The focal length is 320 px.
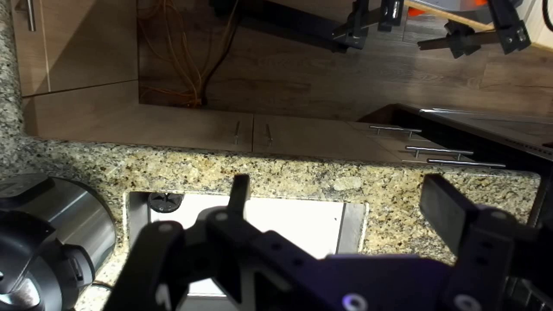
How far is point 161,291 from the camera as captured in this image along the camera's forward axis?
0.273 feet

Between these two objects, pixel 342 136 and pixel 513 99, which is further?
pixel 513 99

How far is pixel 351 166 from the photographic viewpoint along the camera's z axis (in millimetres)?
680

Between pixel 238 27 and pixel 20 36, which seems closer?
pixel 20 36

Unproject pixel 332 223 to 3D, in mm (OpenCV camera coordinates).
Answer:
(148, 187, 880)

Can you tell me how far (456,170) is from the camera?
2.379ft

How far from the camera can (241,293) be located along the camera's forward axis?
101 mm

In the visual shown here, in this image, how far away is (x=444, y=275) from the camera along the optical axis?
0.09 meters

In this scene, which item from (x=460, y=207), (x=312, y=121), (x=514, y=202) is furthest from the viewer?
(x=312, y=121)

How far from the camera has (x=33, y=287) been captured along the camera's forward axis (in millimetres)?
438

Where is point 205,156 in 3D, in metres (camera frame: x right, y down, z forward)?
(-0.146, 0.000, 0.638)

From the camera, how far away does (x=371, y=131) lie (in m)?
1.23

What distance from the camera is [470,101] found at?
158.2 cm

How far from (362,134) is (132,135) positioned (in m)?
0.75

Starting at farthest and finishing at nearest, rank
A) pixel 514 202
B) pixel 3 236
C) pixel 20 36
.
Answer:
pixel 514 202 > pixel 20 36 > pixel 3 236

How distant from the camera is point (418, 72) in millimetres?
1517

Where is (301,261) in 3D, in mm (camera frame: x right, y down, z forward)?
(6, 29, 86)

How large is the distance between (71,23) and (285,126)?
0.66 meters

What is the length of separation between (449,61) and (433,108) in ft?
0.74

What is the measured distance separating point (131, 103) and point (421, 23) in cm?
130.3

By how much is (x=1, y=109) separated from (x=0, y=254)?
0.30 m

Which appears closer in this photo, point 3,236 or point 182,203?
point 3,236

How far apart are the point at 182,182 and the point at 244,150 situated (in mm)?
149
